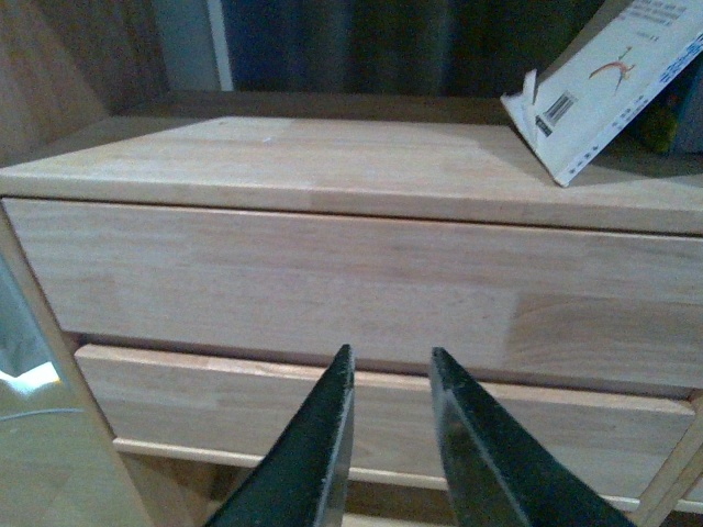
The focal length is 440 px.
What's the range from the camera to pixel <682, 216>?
26.2 centimetres.
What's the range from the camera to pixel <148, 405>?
42.7 centimetres.
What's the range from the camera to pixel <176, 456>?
46.7 centimetres.
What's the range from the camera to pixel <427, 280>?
30.6 centimetres.
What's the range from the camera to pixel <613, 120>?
26.0 centimetres.
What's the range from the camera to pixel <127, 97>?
45.9 centimetres.
